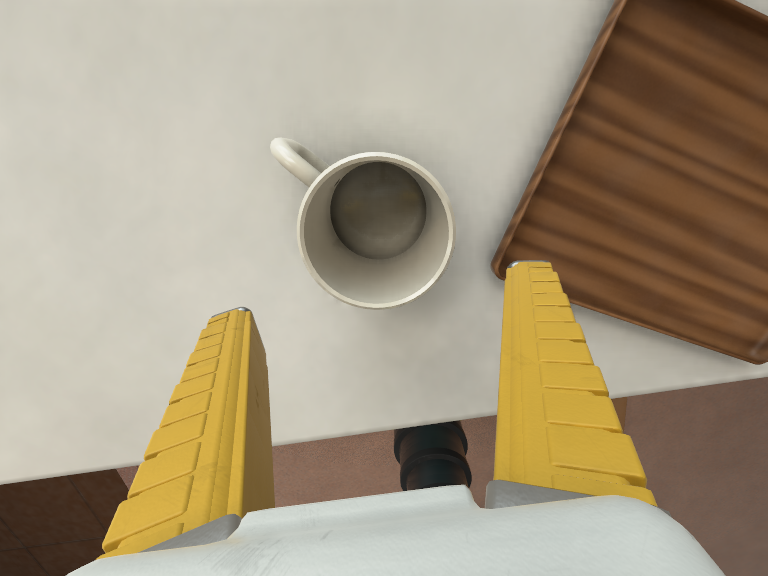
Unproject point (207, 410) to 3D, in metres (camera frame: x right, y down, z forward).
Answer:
(-0.048, 0.033, 0.091)

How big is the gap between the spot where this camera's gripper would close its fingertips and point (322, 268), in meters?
0.061

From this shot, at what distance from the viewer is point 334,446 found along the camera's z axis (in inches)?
55.93

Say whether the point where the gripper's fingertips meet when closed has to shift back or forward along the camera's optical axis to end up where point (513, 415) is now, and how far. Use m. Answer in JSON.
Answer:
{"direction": "back", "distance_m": 0.095}

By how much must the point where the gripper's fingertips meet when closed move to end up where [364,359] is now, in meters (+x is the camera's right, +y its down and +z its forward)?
(-0.017, 0.059, 0.164)

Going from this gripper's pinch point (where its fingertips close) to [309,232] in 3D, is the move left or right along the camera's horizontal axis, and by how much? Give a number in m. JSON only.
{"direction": "left", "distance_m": 0.043}

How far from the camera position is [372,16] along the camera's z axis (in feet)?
0.764

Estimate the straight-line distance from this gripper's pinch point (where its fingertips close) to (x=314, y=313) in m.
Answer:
0.159

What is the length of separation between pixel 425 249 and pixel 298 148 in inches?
4.33

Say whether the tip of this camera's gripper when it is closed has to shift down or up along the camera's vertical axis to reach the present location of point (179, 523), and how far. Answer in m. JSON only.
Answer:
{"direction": "down", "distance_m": 0.031}

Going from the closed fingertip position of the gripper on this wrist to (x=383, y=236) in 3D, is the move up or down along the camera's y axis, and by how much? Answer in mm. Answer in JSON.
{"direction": "up", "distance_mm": 54}

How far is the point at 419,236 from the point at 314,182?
0.121 metres

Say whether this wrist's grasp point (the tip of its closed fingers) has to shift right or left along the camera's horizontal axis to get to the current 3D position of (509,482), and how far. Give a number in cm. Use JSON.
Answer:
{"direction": "right", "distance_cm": 2.2}

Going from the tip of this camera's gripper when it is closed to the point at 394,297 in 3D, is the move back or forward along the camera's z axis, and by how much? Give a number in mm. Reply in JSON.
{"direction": "forward", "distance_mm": 44}

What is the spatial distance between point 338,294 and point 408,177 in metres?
0.119

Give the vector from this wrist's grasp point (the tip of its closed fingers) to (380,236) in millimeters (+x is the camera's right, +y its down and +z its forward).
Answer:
(-1, -54, 114)

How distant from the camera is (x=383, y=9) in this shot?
232mm

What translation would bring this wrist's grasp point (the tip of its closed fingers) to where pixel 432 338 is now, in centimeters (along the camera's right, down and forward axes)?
(4.8, 3.7, 15.6)

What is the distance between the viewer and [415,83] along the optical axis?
24.8cm

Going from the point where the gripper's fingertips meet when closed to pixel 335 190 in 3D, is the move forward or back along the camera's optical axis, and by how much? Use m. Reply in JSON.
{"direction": "forward", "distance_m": 0.101}
